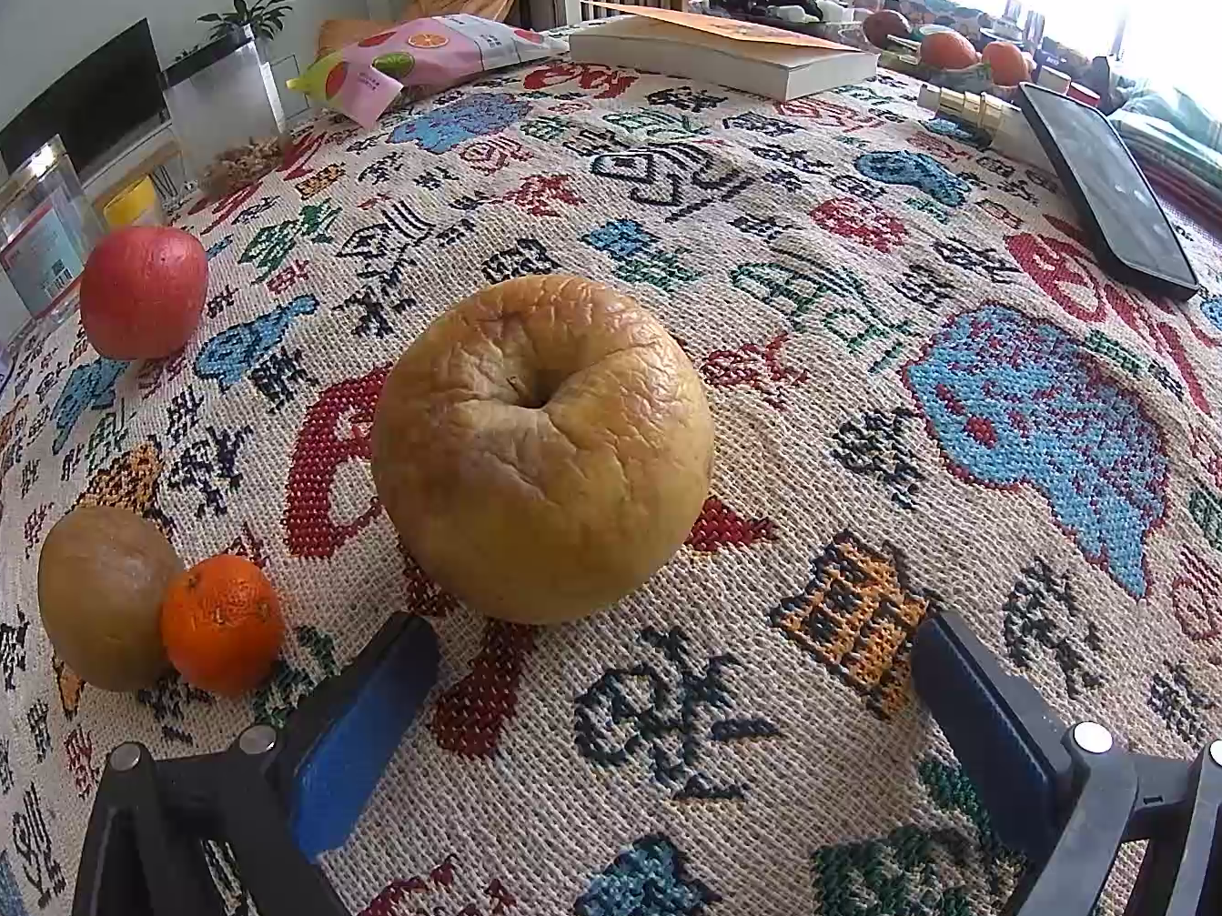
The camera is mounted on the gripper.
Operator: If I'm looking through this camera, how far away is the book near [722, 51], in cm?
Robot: It's roughly 29.1 centimeters from the lens.
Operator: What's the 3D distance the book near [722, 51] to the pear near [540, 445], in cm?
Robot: I'd say 34.0 centimeters.
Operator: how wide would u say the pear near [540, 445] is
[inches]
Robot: The pear near [540, 445]: about 2.3 inches.
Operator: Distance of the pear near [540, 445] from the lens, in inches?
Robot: Looks like 3.1 inches.
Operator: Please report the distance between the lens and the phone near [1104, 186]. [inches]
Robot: I'd say 8.3 inches.
